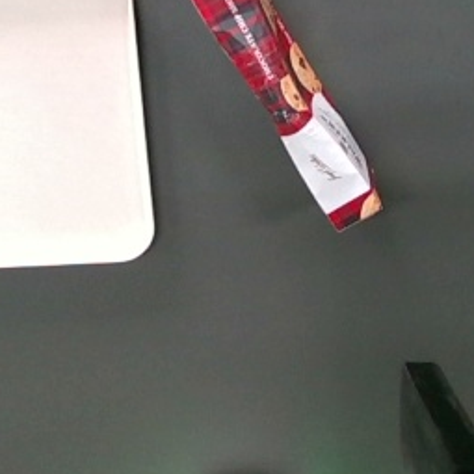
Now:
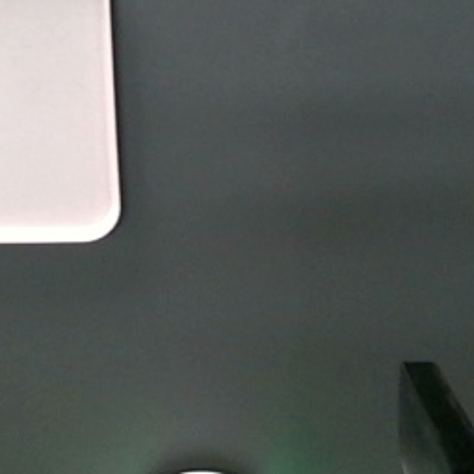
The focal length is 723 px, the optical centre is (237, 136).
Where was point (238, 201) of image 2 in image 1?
[270, 216]
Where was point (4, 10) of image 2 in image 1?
[33, 38]
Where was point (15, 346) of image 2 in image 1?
[57, 366]
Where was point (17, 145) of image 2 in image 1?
[51, 169]
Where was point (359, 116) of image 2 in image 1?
[387, 126]
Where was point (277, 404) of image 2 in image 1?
[319, 417]
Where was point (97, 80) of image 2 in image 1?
[126, 102]
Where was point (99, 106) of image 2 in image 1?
[129, 128]
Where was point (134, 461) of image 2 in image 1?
out of view
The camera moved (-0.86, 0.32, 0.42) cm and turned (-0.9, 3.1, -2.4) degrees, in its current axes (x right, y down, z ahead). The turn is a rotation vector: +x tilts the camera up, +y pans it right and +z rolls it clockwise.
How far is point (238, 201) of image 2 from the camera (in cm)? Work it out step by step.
Same point in image 1: (270, 216)
Lens distortion: small
Without the rotation = (270, 216) rotated by (0.9, -3.1, 2.4) degrees = (228, 205)
Disparity in x = 228 − 238 = -10 px
Pixels from centre = 228 − 237 = -9 px
Depth = (focal length × move right − pixels from centre × move ahead) / disparity = (723 × (-0.86) − (-9) × 0.42) / (-10) = (-621.78 − (-3.78)) / (-10) = -618 / (-10) = 61.8 cm
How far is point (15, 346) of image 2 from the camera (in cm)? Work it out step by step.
Same point in image 1: (57, 366)
Lens distortion: small
Without the rotation = (57, 366) rotated by (0.9, -3.1, 2.4) degrees = (6, 348)
Disparity in x = 6 − 15 = -9 px, too small to triangulate
Depth ≈ 65.1 cm
